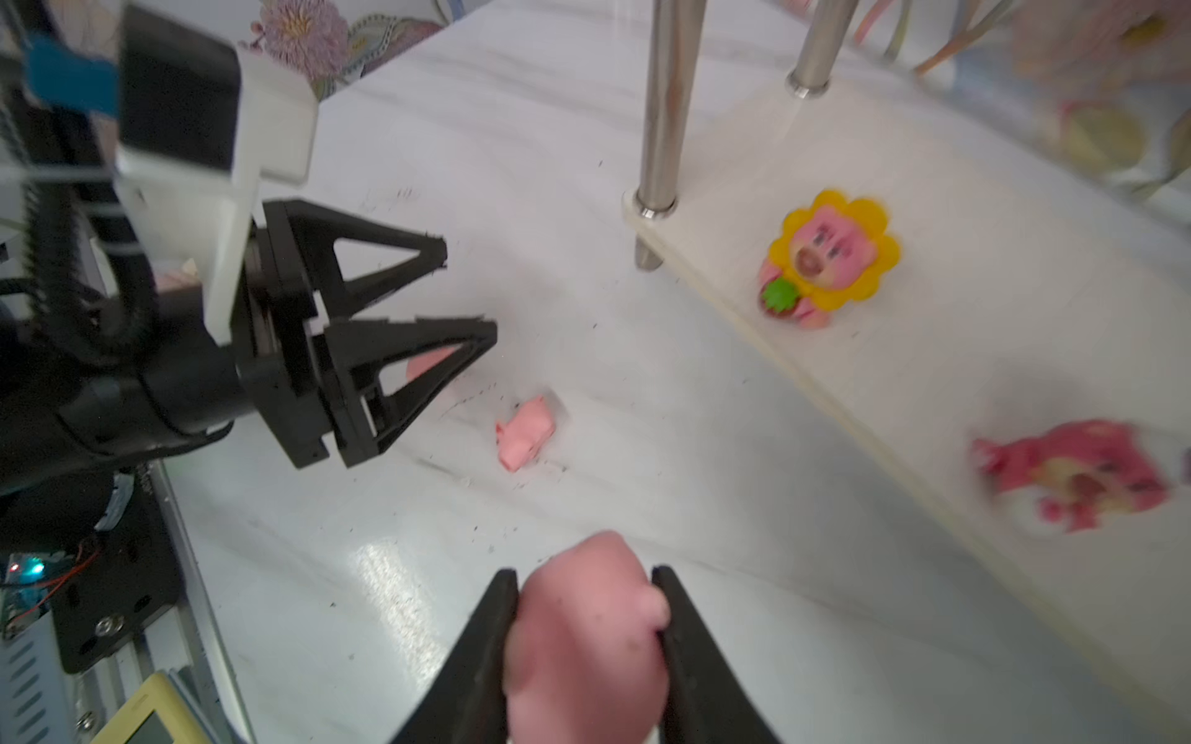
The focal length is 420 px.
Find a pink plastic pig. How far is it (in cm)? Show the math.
Location: (523, 435)
Edges: (498, 453), (551, 413)
Size in the image = √((551 - 498)² + (453 - 413)²) = 66 px
Actual size ≈ 4.2 cm
Depth = focal length × actual size / size in the image = 420 × 4.2 / 66 = 26.7 cm
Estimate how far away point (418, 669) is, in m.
0.253
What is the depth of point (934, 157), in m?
0.285
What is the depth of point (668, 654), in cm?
7.4
